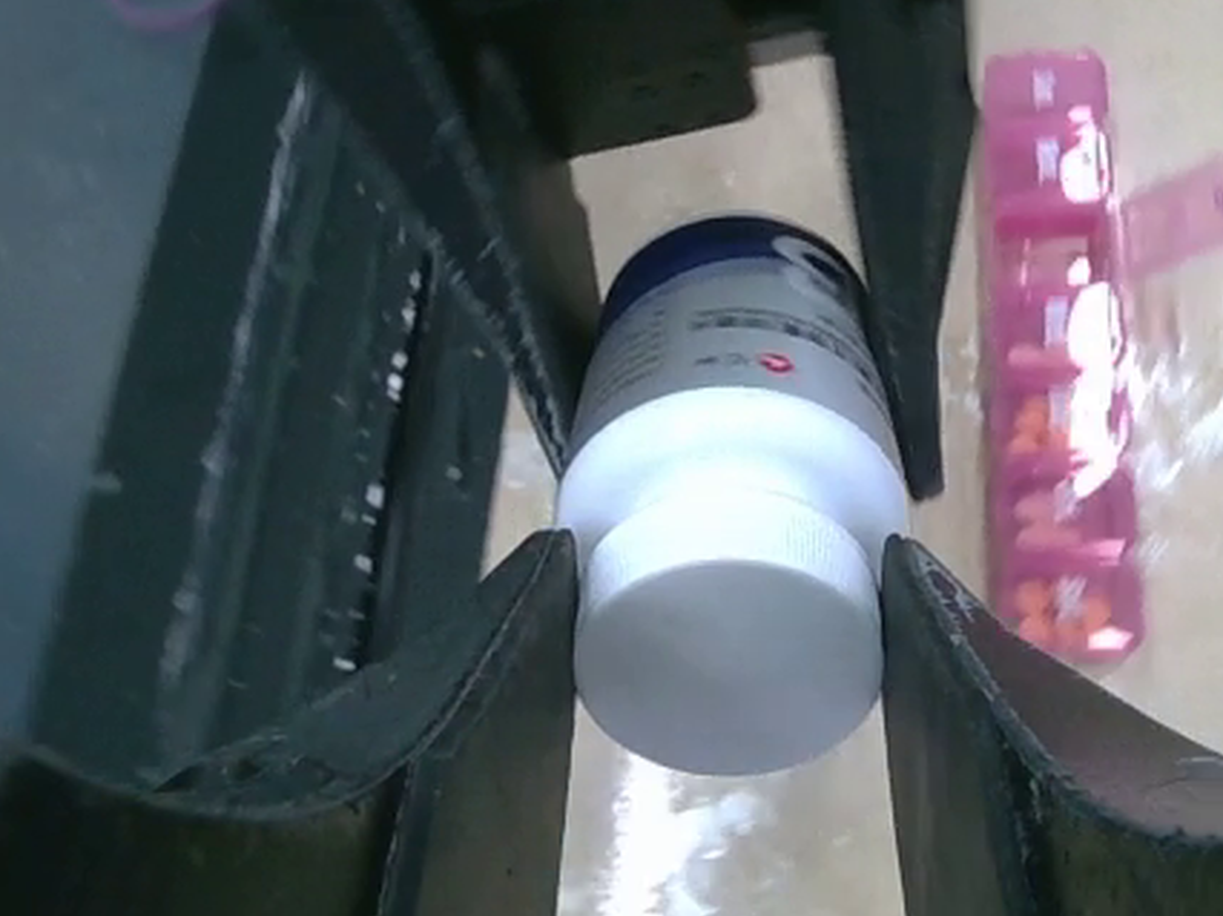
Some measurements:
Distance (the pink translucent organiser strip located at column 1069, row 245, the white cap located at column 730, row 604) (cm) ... 27.5
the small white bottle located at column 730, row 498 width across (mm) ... 47
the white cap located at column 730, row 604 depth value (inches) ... 5.2
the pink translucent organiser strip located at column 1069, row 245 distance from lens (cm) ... 37.2
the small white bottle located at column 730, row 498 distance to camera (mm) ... 136
